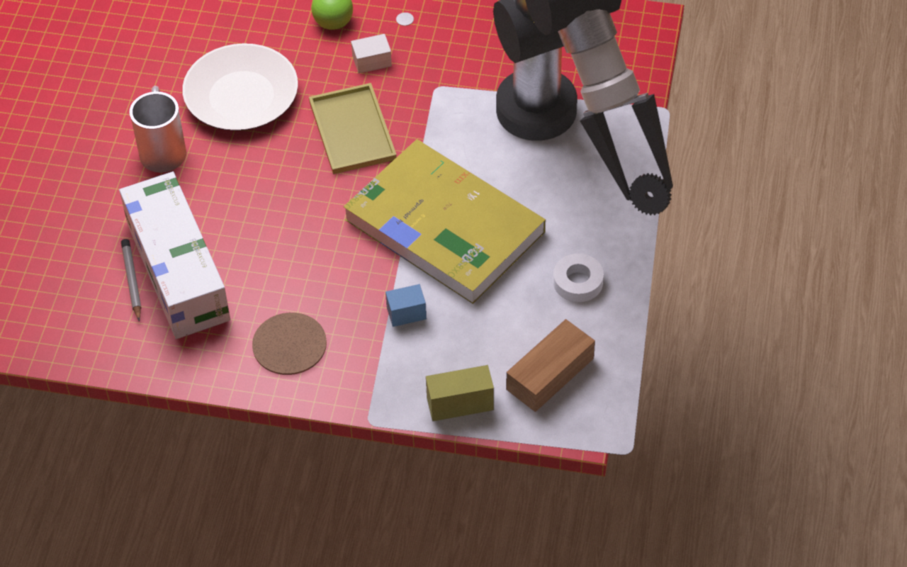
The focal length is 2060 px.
how far away is the block at (550,365) from the camera in this shot
(Unit: metres)
Answer:
2.59 m
how far away is the surface at (276,361) from the camera in this shot
(Unit: metres)
Answer:
2.65 m
how far away is the marker at (131,277) from the camera in this shot
(Unit: metres)
Answer:
2.72 m
how far away is the mug at (158,131) from the camera in this shot
(Unit: metres)
Answer:
2.78 m
how far away is the surface at (517,418) from the camera in this shot
(Unit: metres)
Answer:
2.59 m
how far away is the surface at (271,70) from the camera in this shot
(Unit: metres)
Answer:
2.94 m
